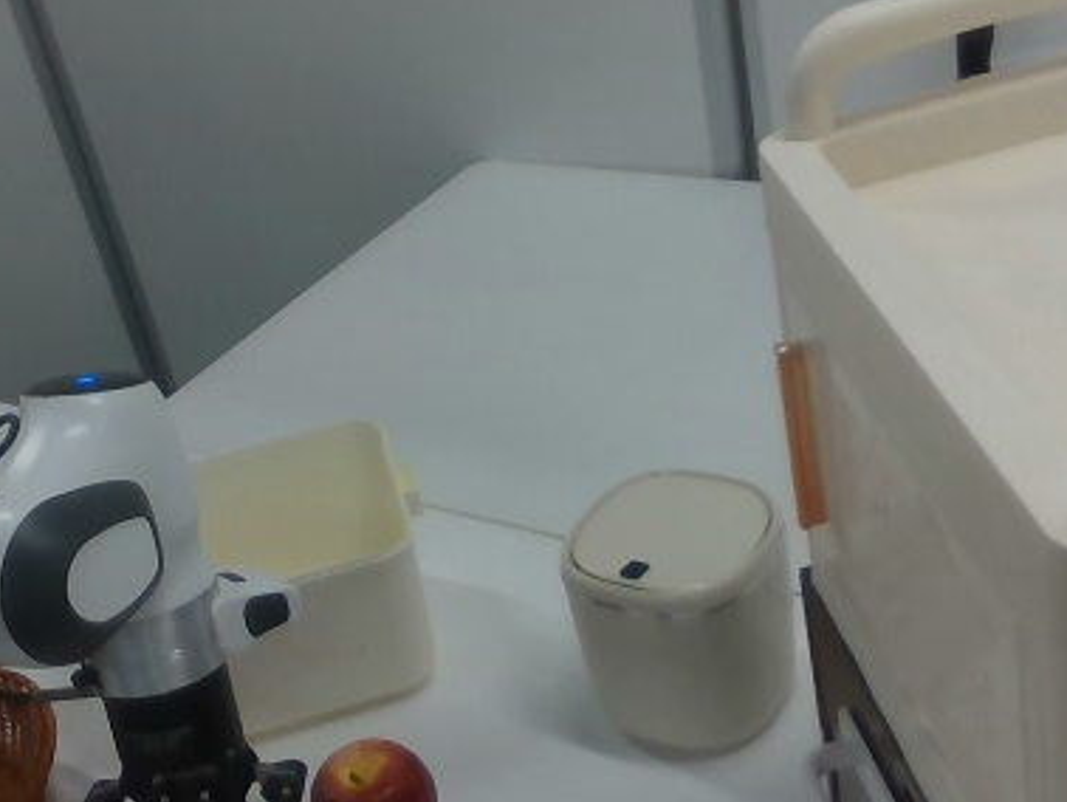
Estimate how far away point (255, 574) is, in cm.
102.4
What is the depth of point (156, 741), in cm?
97.9
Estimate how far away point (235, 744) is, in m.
1.008
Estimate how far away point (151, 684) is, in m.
0.959
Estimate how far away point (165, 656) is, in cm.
95.5
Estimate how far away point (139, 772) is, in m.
0.991
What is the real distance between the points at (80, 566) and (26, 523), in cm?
3.4
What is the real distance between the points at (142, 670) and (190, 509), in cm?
9.3
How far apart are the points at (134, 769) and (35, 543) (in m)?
0.201
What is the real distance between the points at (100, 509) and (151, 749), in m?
0.173
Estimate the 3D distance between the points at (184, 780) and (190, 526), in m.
0.162
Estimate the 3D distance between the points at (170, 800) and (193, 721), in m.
0.065
